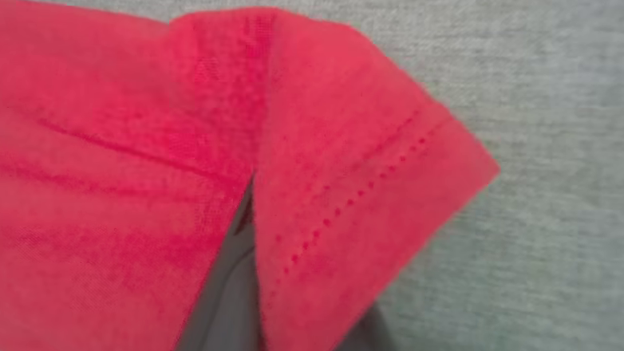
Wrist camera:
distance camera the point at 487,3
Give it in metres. Around 0.095m
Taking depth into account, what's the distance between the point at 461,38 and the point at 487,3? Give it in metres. Around 0.010m
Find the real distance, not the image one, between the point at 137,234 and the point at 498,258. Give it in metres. Around 0.101m
